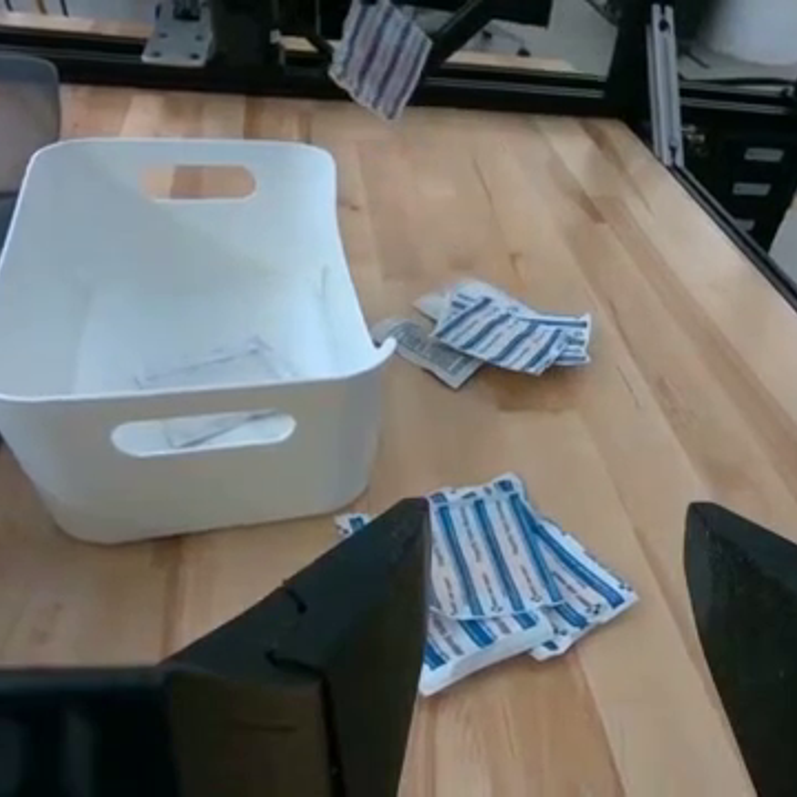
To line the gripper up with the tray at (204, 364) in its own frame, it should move 15.6 centimetres left and 4.6 centimetres down.
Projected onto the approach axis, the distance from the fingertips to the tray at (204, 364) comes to 24.3 centimetres.
